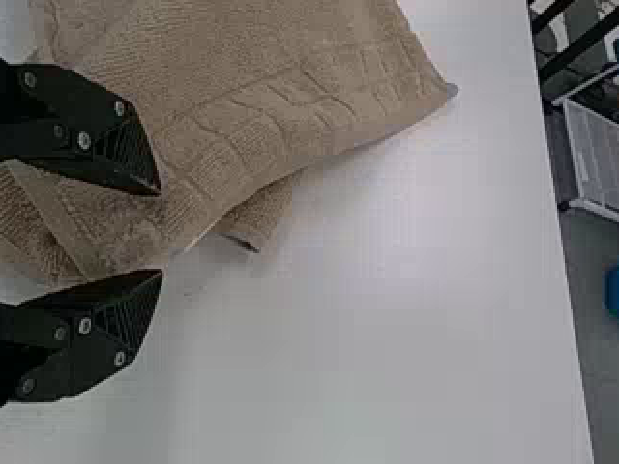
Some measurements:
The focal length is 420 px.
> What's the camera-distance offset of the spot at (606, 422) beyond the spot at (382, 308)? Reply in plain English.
Around 113.1 cm, I think.
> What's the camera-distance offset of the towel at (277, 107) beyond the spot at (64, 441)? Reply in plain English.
Around 7.8 cm, I think.
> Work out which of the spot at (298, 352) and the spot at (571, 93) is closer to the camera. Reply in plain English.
Closer: the spot at (298, 352)
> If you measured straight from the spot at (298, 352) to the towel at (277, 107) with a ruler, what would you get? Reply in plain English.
My estimate is 14.4 cm.
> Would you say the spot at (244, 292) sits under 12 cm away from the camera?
no
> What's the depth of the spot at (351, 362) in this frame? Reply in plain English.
Around 24.2 cm.
